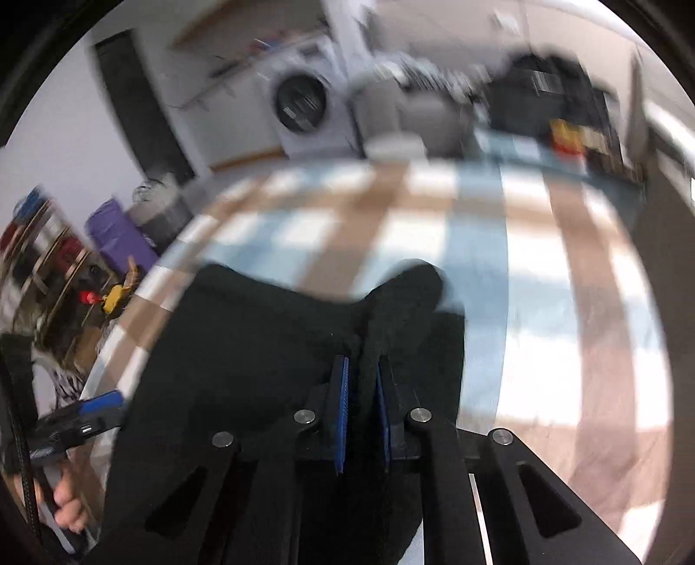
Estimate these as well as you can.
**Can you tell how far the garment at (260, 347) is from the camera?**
195 millimeters

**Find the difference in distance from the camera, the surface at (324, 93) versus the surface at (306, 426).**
1482 millimeters

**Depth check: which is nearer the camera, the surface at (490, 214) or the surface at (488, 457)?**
The surface at (488, 457)

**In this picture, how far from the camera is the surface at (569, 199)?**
290 millimeters

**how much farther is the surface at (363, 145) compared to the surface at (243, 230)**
1481 millimeters

